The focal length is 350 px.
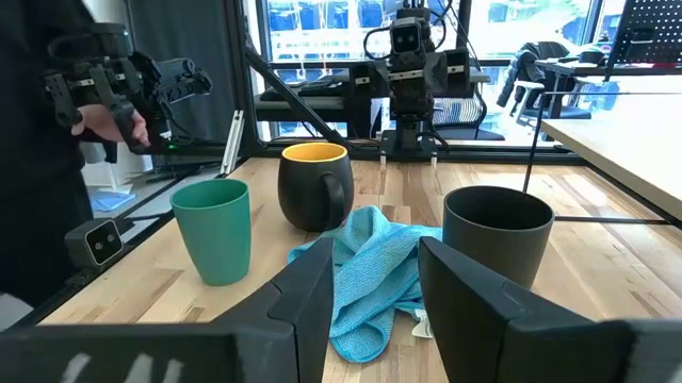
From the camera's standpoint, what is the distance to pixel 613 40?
1975 mm

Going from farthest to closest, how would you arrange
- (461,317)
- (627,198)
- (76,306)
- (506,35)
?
(506,35) > (627,198) > (76,306) > (461,317)

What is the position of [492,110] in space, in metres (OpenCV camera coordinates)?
(1.415, -0.803, 3.366)

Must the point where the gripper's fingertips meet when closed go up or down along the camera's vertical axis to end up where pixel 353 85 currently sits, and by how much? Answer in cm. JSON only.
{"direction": "up", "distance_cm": 19.7}

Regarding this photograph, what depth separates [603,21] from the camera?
2987mm

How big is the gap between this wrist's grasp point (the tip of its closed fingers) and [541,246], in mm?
180

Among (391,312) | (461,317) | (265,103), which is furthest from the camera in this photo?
(265,103)

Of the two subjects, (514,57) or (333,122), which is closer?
(333,122)

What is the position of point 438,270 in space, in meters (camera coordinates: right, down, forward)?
(0.023, 0.020, 0.087)

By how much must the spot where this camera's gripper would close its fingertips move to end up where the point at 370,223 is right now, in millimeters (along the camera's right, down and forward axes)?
(17, 20, 308)

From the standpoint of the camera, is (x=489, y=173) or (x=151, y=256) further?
(x=489, y=173)

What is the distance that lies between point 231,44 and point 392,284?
0.603 metres

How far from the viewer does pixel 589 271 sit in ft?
1.279

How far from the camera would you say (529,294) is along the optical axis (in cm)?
6.9

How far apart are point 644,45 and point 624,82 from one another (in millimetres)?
329

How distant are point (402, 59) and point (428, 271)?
1.720 feet

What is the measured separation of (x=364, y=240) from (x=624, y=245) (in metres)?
0.336

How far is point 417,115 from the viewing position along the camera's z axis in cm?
72.2

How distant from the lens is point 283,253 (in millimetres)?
438

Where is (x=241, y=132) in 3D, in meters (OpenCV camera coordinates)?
(-0.238, -0.134, 0.772)

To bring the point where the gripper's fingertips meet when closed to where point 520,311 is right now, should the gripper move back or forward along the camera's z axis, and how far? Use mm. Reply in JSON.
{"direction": "back", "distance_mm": 47}

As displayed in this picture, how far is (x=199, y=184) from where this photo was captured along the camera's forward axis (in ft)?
1.257

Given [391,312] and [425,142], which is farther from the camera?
[425,142]

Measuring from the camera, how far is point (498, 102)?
10.957 ft

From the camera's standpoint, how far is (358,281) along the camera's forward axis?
30.7 cm

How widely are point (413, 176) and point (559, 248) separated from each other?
29.8 cm

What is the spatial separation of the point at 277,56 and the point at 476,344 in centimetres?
375.6
